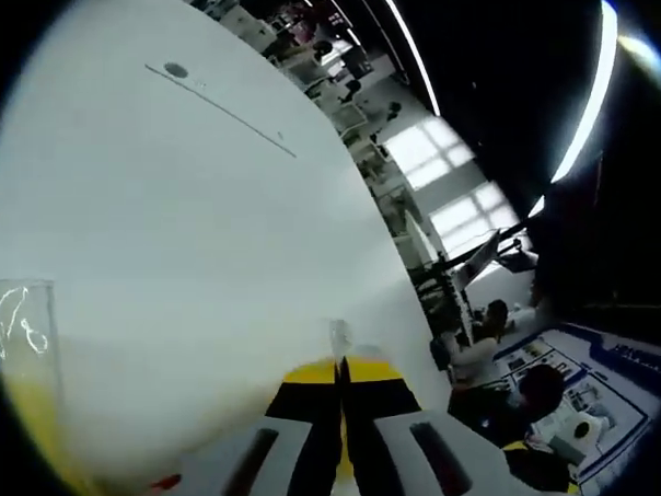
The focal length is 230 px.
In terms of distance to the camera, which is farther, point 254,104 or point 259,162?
point 254,104

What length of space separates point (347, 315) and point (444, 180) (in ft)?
16.64

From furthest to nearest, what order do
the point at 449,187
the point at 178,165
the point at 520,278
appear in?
the point at 449,187
the point at 520,278
the point at 178,165

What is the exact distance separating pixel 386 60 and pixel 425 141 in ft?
9.01

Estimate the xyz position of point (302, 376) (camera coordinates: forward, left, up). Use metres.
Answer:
(0.087, 0.012, -0.054)

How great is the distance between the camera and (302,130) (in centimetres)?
49.0

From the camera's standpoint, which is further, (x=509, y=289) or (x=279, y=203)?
(x=509, y=289)

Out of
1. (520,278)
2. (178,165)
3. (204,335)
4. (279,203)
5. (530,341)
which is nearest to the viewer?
(204,335)

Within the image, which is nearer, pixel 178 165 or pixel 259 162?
pixel 178 165

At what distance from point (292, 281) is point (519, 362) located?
12.594ft

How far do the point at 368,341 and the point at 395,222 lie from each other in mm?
4653

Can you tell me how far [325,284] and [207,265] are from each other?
14.4 centimetres

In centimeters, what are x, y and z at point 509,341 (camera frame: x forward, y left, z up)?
(308.3, -329.6, -172.9)

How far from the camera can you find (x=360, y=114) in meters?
2.53

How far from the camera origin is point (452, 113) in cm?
403.9

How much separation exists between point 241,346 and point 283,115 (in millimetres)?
463

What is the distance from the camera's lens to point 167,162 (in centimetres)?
14.2

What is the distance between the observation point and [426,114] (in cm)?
472.7

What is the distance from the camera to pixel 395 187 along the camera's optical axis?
476.1 cm

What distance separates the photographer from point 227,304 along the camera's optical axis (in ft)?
0.46

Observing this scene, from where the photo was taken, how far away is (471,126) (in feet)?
11.96

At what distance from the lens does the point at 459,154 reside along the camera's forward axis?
4.32 metres

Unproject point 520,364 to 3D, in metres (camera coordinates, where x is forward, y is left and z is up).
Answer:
(2.178, -2.725, -1.685)
